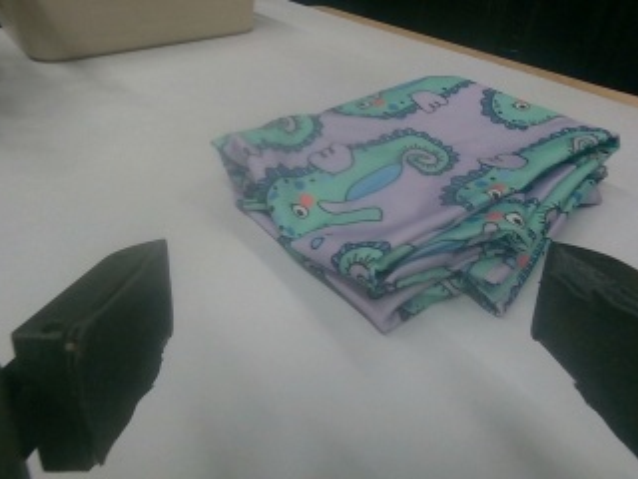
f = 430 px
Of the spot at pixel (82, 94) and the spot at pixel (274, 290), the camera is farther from the spot at pixel (82, 94).
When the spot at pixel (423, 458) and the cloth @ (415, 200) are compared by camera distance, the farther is the cloth @ (415, 200).
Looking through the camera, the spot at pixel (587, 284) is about 7.9 centimeters away.
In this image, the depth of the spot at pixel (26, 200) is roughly 23.2 centimeters.
